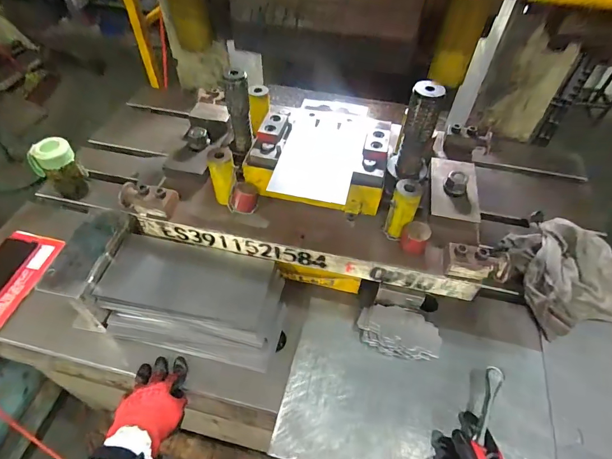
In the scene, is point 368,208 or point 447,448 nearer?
point 447,448

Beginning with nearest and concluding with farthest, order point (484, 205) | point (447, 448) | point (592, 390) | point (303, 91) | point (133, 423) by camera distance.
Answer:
point (133, 423) → point (447, 448) → point (592, 390) → point (484, 205) → point (303, 91)

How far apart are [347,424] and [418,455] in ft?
0.350

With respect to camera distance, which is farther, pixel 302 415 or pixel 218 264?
pixel 218 264

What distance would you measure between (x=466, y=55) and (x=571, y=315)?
0.524 meters

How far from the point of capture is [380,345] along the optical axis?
60.1 centimetres

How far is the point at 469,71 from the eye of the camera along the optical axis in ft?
3.341

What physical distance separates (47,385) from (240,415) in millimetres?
1175

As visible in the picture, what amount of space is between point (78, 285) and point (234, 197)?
0.268 m

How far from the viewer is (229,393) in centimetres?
63.7

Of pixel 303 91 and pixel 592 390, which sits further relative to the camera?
pixel 303 91

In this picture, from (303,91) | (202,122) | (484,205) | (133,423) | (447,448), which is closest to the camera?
(133,423)

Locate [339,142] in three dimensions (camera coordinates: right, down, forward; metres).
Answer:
(0.058, -0.149, 0.632)

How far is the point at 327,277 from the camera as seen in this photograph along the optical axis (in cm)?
65.9

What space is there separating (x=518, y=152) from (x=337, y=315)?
2.397 ft

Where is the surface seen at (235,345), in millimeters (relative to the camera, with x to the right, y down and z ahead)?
(-114, 188, 596)

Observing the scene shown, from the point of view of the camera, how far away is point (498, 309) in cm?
67.1

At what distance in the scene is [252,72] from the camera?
1242 millimetres

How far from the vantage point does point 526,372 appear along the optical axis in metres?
0.601

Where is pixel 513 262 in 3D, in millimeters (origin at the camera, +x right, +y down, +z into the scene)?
(419, 67, 742)

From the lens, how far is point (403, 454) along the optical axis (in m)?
0.526

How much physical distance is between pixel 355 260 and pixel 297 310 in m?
0.155

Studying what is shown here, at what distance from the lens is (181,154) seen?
711mm
